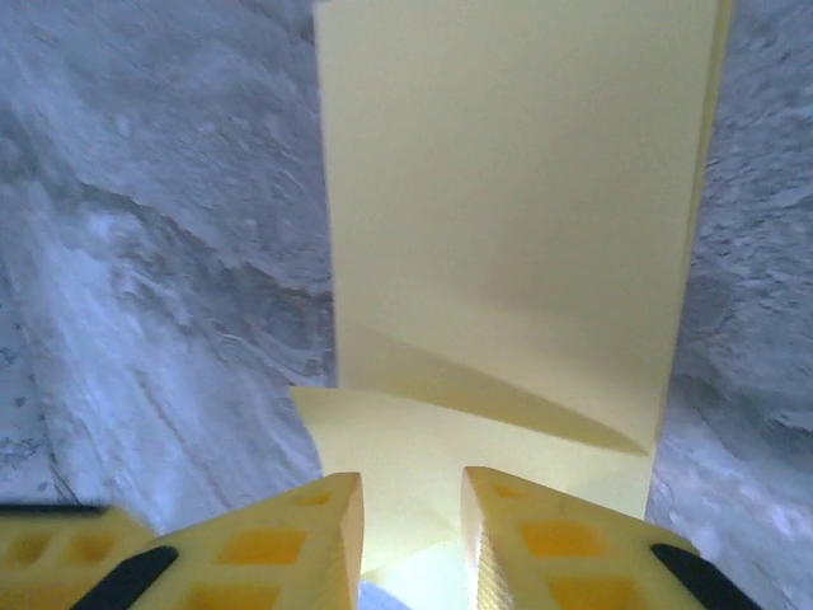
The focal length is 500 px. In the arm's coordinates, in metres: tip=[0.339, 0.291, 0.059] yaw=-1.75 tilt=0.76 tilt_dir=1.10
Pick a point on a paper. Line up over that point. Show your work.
Paper: at (515, 145)
Where the gripper would land: (530, 412)
Error right in the image ≈ -0.006 m
Error up in the image ≈ 0.065 m
Image right, in the arm's axes = (cos(yaw), sin(yaw)) = (cos(-1.75), sin(-1.75)) = (-0.178, -0.984)
Image up, in the arm's axes = (-sin(yaw), cos(yaw)) = (0.984, -0.178)
Move = error right × image right + error up × image up = -0.006 × (-0.178, -0.984) + 0.065 × (0.984, -0.178) = (0.065, -0.006) m
Target = tip + move = (0.339, 0.291) + (0.065, -0.006) = (0.404, 0.285) m
Distance to move = √(0.065² + (-0.006)²) = 0.065 m
Lined up before the move (within 0.02 m)? 0.065 ≥ 0.02, so no
